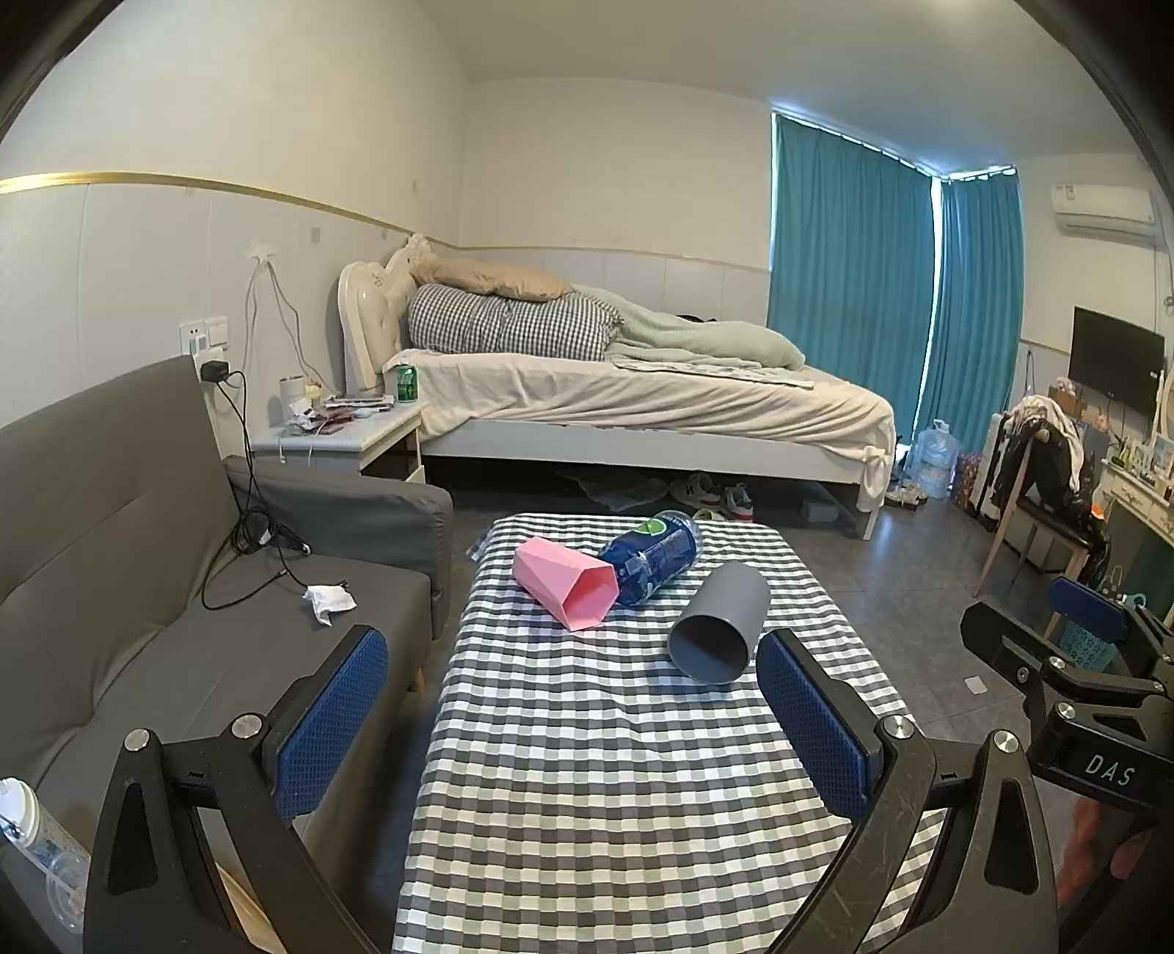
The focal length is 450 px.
In camera coordinates, the blue plastic bottle at pixel <652, 558> has a depth of 42.7 centimetres.
From the viewpoint of this photo, the checkered table at pixel <602, 771> is 26.8 centimetres away.
The distance from the camera to the bed at pixel <624, 396> is 150.6 centimetres.
The breadth of the blue plastic bottle at pixel <652, 558> is about 6.4 centimetres.
The distance separating the pink faceted cup at pixel <566, 583> and the blue plastic bottle at pixel <652, 558> is roughly 9.2 centimetres.
Looking through the camera, the pink faceted cup at pixel <566, 583> is about 38.8 centimetres away.
